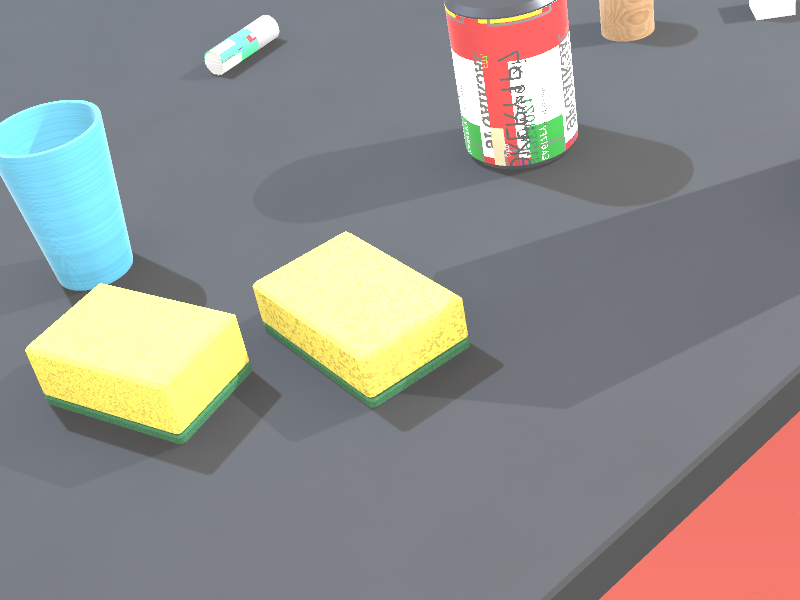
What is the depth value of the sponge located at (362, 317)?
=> 62.3cm.
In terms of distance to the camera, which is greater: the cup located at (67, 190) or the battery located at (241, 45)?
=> The battery.
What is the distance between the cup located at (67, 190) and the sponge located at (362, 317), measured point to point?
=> 20.2cm.
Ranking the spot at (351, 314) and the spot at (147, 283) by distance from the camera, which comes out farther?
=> The spot at (147, 283).
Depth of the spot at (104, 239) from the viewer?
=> 73.2cm.
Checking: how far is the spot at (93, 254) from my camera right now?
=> 73.3cm.
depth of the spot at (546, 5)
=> 71.9cm.
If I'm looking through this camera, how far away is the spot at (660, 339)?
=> 62.2cm.
